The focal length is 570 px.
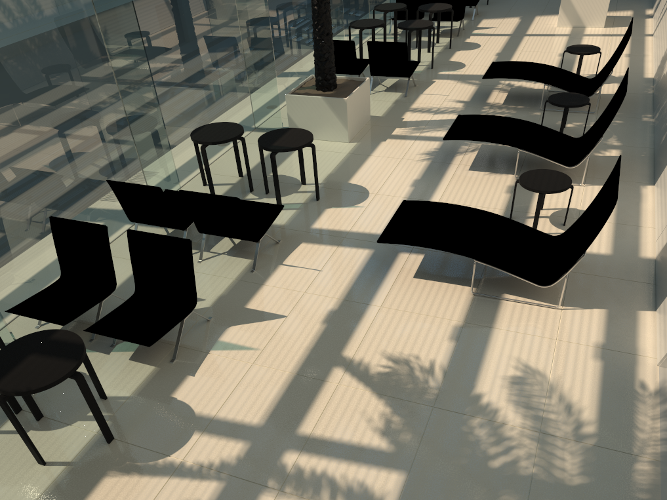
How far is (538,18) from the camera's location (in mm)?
14863

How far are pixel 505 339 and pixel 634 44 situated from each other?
998 centimetres

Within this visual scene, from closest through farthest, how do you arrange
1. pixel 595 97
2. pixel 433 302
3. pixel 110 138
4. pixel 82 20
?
1. pixel 433 302
2. pixel 82 20
3. pixel 110 138
4. pixel 595 97

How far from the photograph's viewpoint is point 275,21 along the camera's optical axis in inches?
399

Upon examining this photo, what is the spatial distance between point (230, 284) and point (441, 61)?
8.23 metres

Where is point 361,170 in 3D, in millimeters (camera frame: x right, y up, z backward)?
(392, 1085, -8303)

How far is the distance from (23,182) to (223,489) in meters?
3.79

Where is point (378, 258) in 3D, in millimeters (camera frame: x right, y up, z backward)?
(494, -99, -6339)

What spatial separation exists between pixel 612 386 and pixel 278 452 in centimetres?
273

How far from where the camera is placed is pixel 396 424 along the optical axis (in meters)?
4.29

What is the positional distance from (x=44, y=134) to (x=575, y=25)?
1208cm

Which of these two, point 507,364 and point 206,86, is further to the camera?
point 206,86

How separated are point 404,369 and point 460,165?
4.19m

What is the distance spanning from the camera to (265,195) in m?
7.82

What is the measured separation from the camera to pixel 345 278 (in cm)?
606

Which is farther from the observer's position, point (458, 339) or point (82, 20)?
point (82, 20)

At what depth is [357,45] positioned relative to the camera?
1365 cm

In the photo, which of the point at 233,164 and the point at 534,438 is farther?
the point at 233,164

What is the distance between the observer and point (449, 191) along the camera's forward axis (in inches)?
299

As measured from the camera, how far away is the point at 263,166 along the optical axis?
7658 mm

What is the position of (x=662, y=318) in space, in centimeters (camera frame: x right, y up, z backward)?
(290, -60, -501)

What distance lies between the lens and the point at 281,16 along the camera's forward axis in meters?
10.3

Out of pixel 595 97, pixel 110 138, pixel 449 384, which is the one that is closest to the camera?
pixel 449 384
